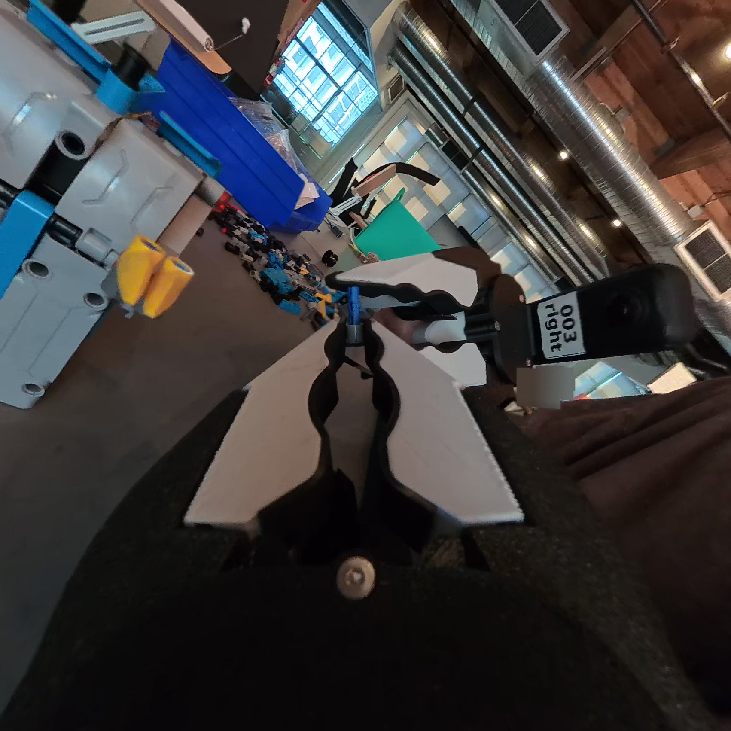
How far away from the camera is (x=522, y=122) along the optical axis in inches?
173.45

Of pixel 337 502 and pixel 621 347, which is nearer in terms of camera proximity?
pixel 621 347

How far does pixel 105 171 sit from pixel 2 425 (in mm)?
101

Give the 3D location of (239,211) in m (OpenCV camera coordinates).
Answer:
(-0.191, -0.234, 0.511)

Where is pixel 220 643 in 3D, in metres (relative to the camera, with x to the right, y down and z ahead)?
(-0.019, 0.036, 0.046)

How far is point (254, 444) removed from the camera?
0.078 m

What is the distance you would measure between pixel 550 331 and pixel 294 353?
0.188 m

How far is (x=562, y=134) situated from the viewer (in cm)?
325.7

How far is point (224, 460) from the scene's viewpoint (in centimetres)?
7.5

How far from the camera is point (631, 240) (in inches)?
175.45

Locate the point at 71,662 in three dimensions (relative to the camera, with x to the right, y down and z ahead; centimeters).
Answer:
(-3.9, 4.0, 4.7)

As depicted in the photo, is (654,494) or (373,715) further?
(654,494)

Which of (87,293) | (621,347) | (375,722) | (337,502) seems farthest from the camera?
(337,502)

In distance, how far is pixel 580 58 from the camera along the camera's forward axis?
3.089 meters

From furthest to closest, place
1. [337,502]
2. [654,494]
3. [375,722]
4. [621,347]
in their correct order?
[654,494]
[337,502]
[621,347]
[375,722]

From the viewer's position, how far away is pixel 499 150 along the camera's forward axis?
15.543ft

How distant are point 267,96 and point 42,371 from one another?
611.4cm

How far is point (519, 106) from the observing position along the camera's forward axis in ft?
13.867

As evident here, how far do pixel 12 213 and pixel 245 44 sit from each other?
522 mm

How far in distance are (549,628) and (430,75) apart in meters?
6.275

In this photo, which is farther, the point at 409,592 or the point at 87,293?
the point at 87,293

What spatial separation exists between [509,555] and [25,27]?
167 mm

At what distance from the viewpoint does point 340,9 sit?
425.0cm
